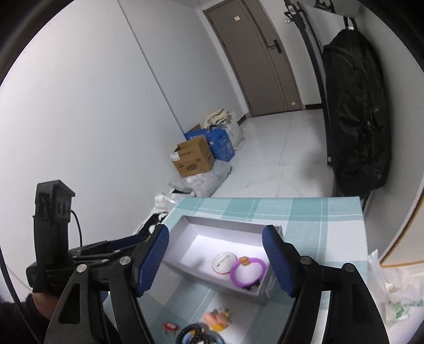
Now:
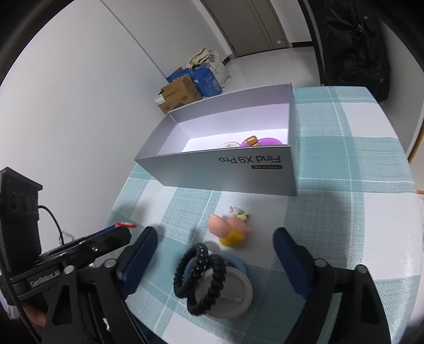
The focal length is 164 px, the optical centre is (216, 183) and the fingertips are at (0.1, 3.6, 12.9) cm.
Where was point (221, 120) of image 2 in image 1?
[225, 233]
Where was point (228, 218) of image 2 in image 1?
[217, 314]
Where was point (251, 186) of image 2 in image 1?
[236, 294]
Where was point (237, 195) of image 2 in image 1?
[226, 297]
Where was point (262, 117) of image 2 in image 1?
[255, 240]
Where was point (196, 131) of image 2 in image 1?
[204, 232]
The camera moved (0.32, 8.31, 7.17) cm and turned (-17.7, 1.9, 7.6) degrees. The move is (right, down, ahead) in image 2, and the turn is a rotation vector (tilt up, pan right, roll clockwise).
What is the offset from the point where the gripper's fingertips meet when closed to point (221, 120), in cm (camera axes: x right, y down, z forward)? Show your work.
Match in image 1: (225, 233)
Lens distortion: too large to triangulate
Depth: about 21.1 cm
Right of the camera: about 0.8 cm
Down from the camera: about -8.6 cm
Offset = (right, down, depth) - fingertips = (0.8, -8.6, 21.1) - (0.1, 3.6, 12.9) = (0.7, -12.2, 8.2) cm
If I closed now, would that point be between the fingertips? no
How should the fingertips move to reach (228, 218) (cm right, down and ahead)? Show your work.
Match in image 1: (217, 314)
Lens distortion: too large to triangulate
Depth: about 13.7 cm
Right of the camera = (x - centre x) * depth / focal length = (228 - 216) * 13.7 / 164 = 1.0 cm
Down from the camera = (y - centre y) * depth / focal length = (218 - 183) * 13.7 / 164 = 2.9 cm
Offset = (right, down, depth) - fingertips = (1.0, 2.9, 13.7) - (0.1, 3.6, 12.9) = (0.9, -0.7, 0.8) cm
If I closed now, would that point be between the fingertips? maybe
